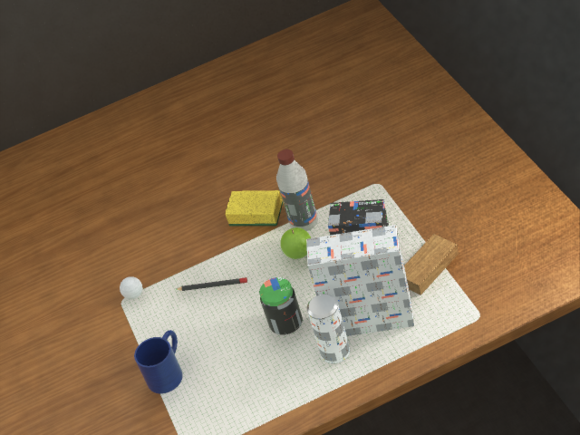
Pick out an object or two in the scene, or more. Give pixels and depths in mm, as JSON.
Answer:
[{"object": "mug", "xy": [159, 362], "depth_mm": 2012}, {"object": "pencil", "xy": [213, 284], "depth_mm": 2214}]

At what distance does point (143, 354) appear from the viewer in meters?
2.066

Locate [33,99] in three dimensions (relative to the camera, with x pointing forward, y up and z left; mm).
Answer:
(2603, 265, 576)

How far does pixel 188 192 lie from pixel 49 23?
0.485 metres

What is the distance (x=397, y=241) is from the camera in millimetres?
1932

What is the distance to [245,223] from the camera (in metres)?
2.313

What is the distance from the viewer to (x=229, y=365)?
207.8 cm

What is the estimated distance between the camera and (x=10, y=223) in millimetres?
2471

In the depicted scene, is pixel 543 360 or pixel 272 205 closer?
pixel 272 205

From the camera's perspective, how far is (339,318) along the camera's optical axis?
1.966m

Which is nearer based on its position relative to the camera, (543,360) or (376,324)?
(376,324)

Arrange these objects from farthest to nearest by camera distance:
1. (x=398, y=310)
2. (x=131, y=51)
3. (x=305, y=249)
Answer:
(x=131, y=51)
(x=305, y=249)
(x=398, y=310)

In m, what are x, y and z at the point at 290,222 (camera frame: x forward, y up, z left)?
(2.273, -0.010, -0.001)

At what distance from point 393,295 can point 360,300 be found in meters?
0.058

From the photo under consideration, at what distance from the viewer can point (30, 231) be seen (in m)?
2.440

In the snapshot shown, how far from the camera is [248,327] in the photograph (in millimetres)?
2132

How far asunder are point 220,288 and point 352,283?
34.3 cm

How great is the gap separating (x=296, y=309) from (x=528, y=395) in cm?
95.0
